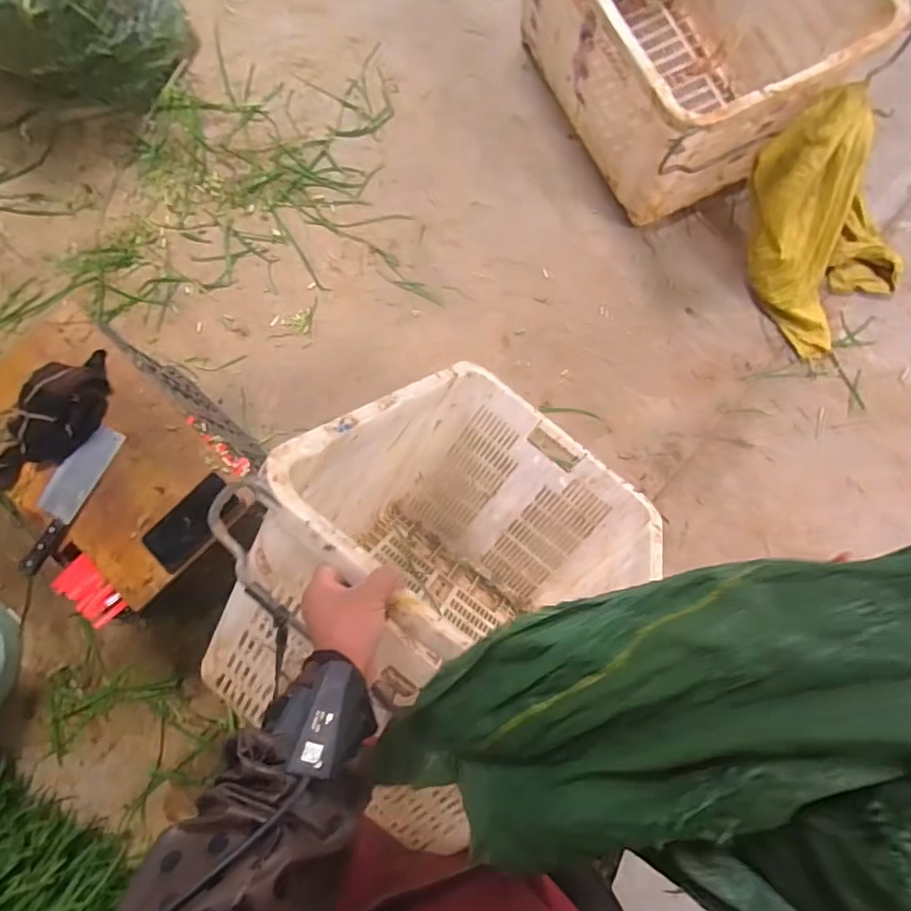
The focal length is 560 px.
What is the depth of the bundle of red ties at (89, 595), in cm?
91.4
